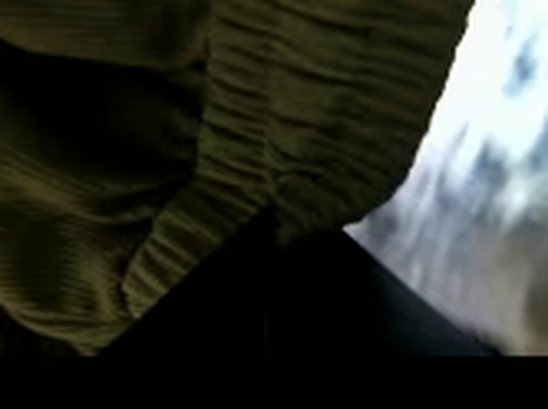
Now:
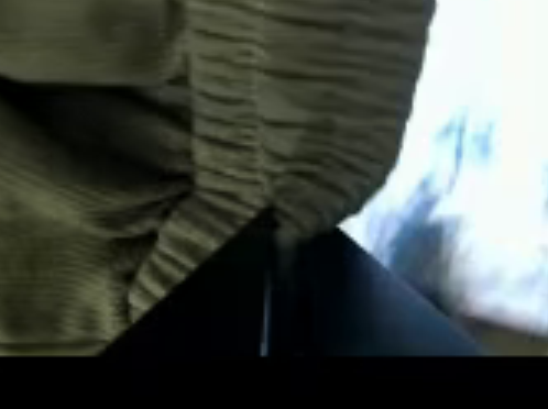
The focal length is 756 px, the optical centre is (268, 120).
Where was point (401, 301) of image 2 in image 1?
on the gripper
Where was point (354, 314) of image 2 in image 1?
on the gripper
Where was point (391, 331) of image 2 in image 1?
on the gripper
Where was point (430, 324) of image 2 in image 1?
on the gripper
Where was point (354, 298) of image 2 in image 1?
on the gripper
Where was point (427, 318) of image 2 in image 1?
on the gripper
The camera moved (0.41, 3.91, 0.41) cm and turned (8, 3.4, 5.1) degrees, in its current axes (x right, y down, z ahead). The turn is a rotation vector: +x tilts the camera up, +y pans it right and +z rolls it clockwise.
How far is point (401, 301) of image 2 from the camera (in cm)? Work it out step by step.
Match in image 1: it moves with the camera, so can't triangulate
Depth ≈ 11.8 cm
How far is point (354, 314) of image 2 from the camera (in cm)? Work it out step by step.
Match in image 1: it moves with the camera, so can't triangulate
Depth ≈ 11.4 cm
